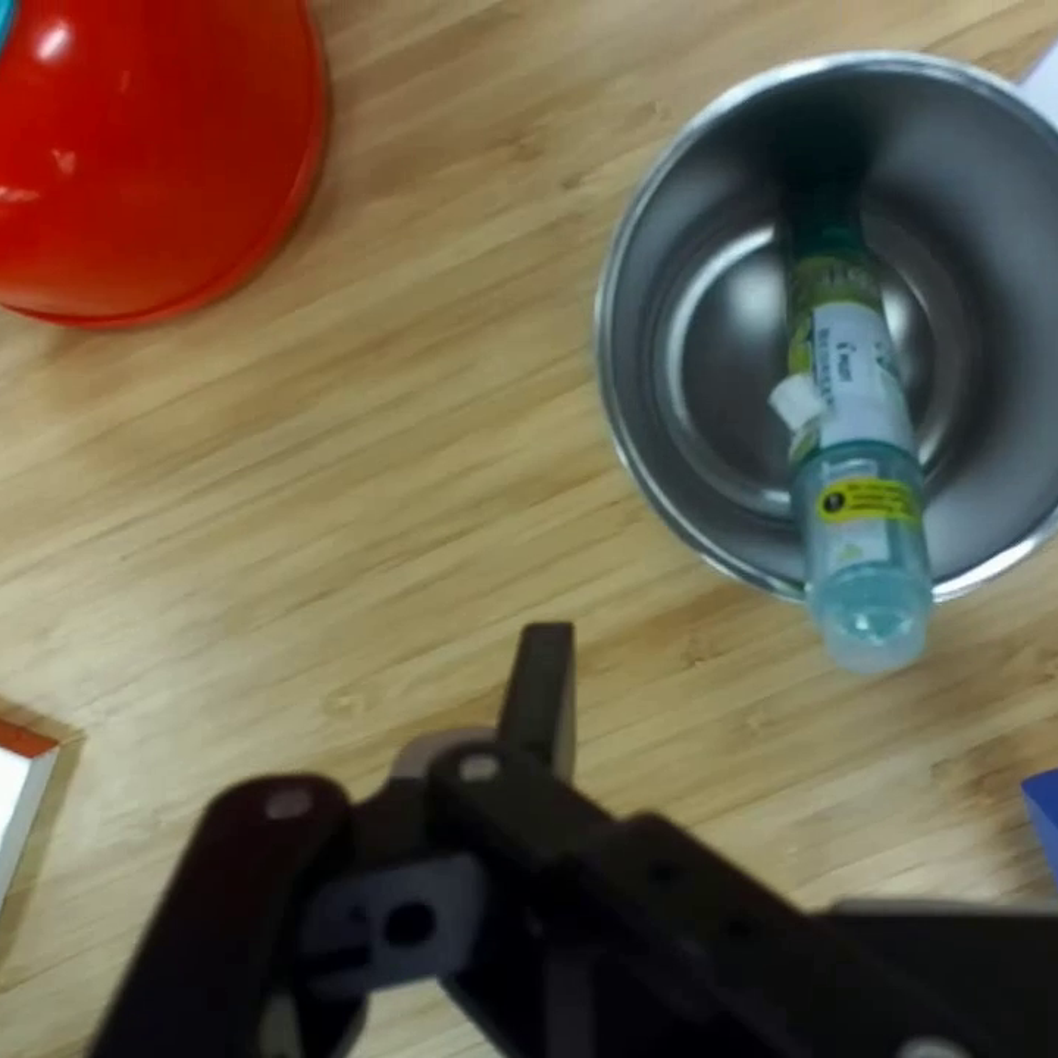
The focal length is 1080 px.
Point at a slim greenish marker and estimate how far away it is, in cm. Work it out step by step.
Pixel: (863, 470)
Edges: (791, 445), (911, 423)
Size in pixels = √((911 - 791)² + (445 - 423)²) = 122 px
True size ≈ 2.0 cm
Depth = focal length × true size / size in pixels = 1080 × 2.0 / 122 = 17.7 cm
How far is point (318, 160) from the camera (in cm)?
25.6
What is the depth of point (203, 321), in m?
0.269
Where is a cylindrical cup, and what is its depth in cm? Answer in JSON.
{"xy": [1039, 324], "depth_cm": 20.5}
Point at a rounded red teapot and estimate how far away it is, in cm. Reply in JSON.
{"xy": [159, 177], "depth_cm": 20.9}
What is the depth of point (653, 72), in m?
0.259
